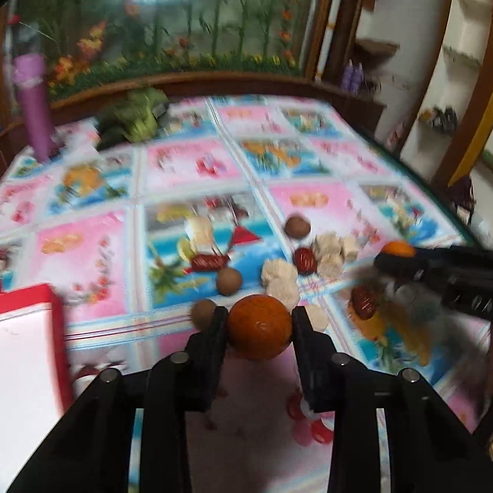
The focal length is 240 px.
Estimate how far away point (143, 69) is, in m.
0.794
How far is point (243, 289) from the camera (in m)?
0.184
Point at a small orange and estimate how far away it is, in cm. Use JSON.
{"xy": [259, 321], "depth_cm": 10.4}
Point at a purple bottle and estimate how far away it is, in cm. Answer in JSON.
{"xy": [348, 73], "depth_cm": 104.9}
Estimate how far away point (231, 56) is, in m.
0.926
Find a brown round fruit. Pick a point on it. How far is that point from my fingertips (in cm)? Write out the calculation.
Where the fingertips would meet: pixel (257, 316), depth ≈ 13.1 cm
Brown round fruit: pixel (229, 281), depth ≈ 16.8 cm
Forward = object depth - fingertip depth = 16.8 - 13.1 = 3.7 cm
Right of the fingertips ≈ -2.0 cm
Down from the fingertips ≈ -1.6 cm
Distance = sqrt(forward^2 + right^2 + down^2) = sqrt(3.7^2 + (-2.0)^2 + (-1.6)^2) = 4.5 cm
